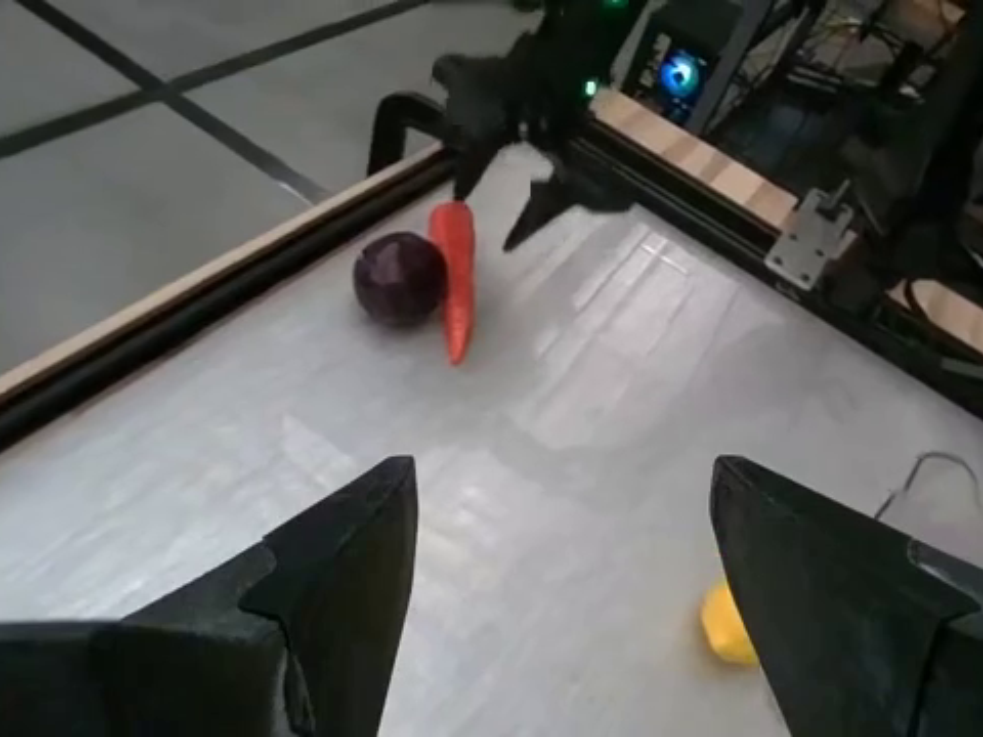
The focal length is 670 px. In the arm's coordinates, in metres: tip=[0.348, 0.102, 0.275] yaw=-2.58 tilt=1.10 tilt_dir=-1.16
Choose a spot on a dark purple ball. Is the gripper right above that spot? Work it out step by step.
Dark purple ball: at (400, 273)
Going straight down, the gripper lands: below the image
Offset right in the image ≈ -0.023 m
Offset up in the image ≈ 0.301 m
Image right, in the arm's axes = (cos(yaw), sin(yaw)) = (cos(-2.58), sin(-2.58)) = (-0.846, -0.533)
Image up, in the arm's axes = (-sin(yaw), cos(yaw)) = (0.533, -0.846)
Move = offset right · image right + offset up · image up = -0.023 · (-0.846, -0.533) + 0.301 · (0.533, -0.846) = (0.180, -0.242) m
New position = tip + move = (0.348, 0.102) + (0.180, -0.242) = (0.528, -0.140) m
Distance to move = √(0.180² + (-0.242)²) = 0.302 m
Lined up (within 0.02 m)? 0.302 ≥ 0.02, so no
